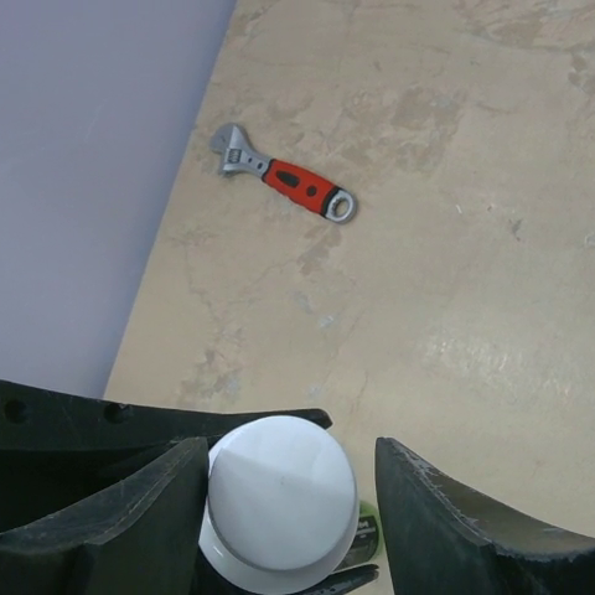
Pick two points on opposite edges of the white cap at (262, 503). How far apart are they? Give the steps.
True size ≈ 3.9 cm
Edges: (207, 497), (357, 514)
Size in the image = √((357 - 207)² + (514 - 497)²) = 151 px
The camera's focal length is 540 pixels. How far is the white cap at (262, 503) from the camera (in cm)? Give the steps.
Depth = focal length × true size / size in the image = 540 × 3.9 / 151 = 13.9 cm
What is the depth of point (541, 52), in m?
0.443
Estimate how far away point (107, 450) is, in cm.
17.3
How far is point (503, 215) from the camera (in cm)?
43.4
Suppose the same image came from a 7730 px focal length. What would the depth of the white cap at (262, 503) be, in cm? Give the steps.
Depth = focal length × true size / size in the image = 7730 × 3.9 / 151 = 199.6 cm
